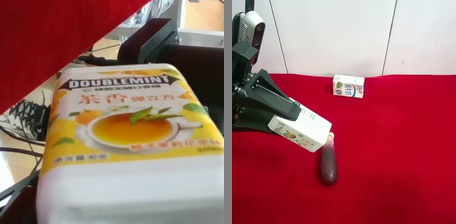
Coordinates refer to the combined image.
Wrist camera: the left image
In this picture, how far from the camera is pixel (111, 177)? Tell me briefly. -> It's roughly 8.5 centimetres from the lens.
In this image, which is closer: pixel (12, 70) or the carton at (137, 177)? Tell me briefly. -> The carton at (137, 177).
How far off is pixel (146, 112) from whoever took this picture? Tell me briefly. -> 10.7 centimetres or so.
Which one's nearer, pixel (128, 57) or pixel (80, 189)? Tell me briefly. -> pixel (80, 189)
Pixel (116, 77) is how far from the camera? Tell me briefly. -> It's roughly 12.9 centimetres from the lens.
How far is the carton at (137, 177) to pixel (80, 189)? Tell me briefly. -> It's about 1.0 centimetres.
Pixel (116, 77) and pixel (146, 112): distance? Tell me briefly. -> That's roughly 2.5 centimetres.
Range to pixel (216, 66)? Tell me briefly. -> About 50.1 centimetres from the camera.
